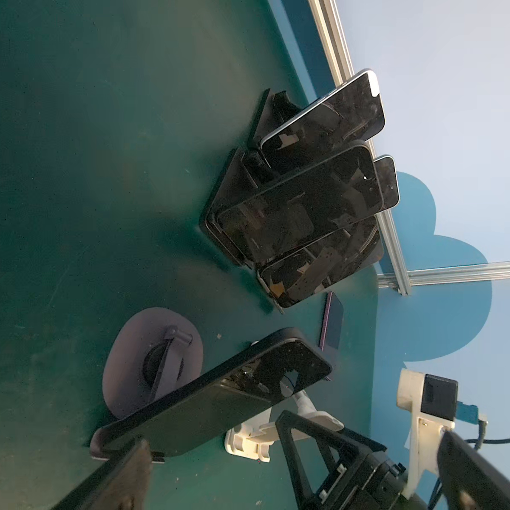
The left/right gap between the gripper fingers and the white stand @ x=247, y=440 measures 4.4 cm to the left.
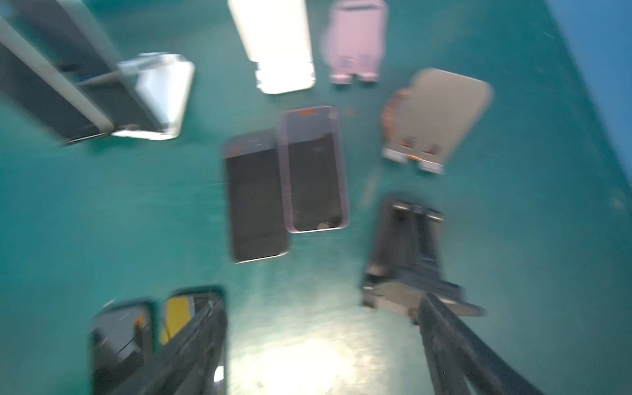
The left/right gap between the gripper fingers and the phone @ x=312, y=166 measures 0.2 cm to the left.
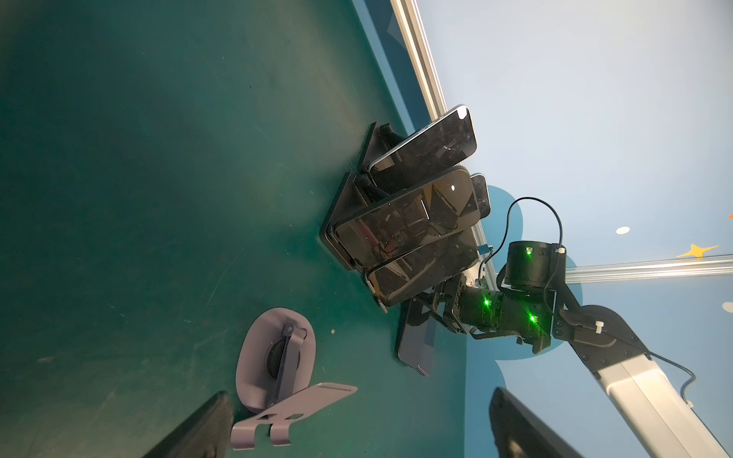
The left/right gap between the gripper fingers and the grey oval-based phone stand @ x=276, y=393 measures 6.7 cm to the left.
